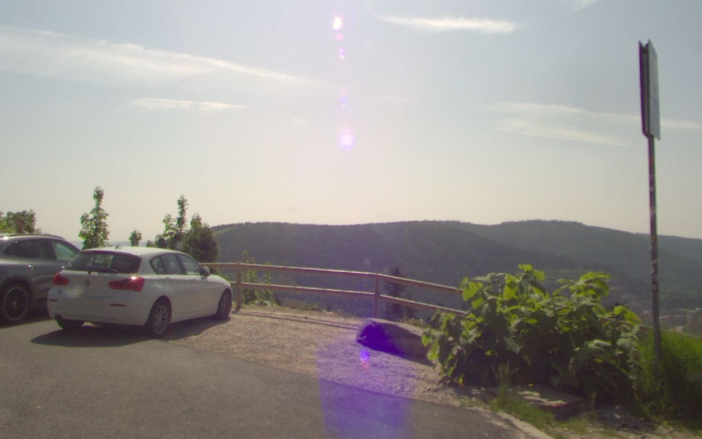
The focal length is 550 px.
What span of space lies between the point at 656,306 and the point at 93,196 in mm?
22246

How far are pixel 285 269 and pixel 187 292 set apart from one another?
3.31 metres

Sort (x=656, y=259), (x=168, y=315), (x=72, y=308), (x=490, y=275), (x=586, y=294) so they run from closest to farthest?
(x=656, y=259)
(x=586, y=294)
(x=490, y=275)
(x=72, y=308)
(x=168, y=315)

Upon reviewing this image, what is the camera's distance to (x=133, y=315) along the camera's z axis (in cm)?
855

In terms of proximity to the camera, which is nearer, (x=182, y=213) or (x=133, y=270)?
(x=133, y=270)

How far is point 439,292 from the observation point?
11.9 meters

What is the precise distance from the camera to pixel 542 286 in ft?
22.4

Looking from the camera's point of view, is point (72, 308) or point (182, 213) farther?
point (182, 213)

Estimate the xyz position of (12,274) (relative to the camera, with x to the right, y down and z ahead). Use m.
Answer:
(-5.98, 0.93, 9.71)

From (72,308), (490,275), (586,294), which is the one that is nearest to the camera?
(586,294)

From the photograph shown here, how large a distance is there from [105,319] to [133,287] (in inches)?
23.4

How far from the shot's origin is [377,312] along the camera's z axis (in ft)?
40.9

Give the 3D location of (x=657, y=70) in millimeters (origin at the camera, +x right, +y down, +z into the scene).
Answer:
(3097, -1452, 5565)

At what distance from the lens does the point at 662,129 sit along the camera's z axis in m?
5.66

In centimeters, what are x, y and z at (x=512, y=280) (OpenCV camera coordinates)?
(192, 70, 658)

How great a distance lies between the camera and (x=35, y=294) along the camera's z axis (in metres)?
10.4

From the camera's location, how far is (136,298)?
8608 millimetres

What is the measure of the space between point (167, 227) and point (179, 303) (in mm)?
11042

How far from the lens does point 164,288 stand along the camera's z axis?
30.3 ft

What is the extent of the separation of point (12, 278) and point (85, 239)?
14.6 m

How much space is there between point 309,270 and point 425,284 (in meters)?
2.74

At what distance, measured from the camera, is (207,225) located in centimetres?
2075

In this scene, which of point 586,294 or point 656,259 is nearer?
point 656,259
